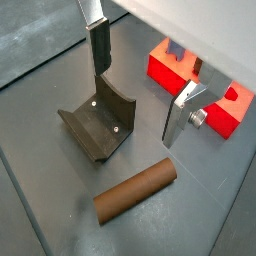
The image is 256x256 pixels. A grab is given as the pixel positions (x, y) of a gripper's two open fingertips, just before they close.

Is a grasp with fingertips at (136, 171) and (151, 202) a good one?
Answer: Yes

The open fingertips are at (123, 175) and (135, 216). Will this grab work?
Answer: Yes

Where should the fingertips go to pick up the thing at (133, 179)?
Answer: [[129, 172], [143, 209]]

